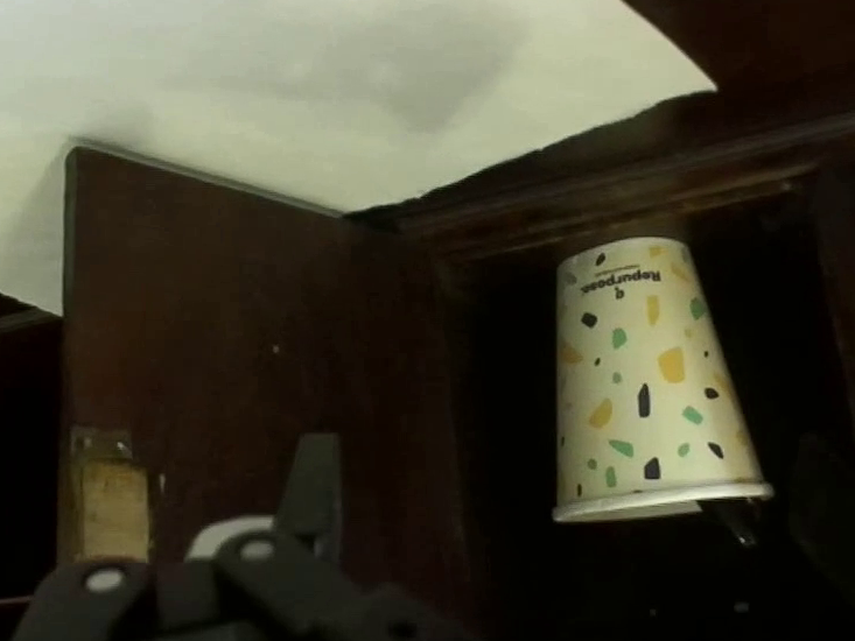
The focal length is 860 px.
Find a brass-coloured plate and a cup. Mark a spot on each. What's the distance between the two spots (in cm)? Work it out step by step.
Brass-coloured plate: at (113, 506), depth ≈ 22.9 cm
Cup: at (640, 384), depth ≈ 33.4 cm
Offset across the image ≈ 17.1 cm
Depth offset = 33.4 - 22.9 = 10.5 cm
Distance = sqrt(offset across the image^2 + depth offset^2) = sqrt(17.1^2 + 10.5^2) = 20.1 cm
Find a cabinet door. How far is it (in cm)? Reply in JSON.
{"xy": [208, 326], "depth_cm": 27.4}
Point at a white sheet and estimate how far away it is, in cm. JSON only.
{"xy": [9, 33], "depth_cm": 22.3}
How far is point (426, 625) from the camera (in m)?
0.092
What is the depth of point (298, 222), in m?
0.316
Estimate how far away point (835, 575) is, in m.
0.147
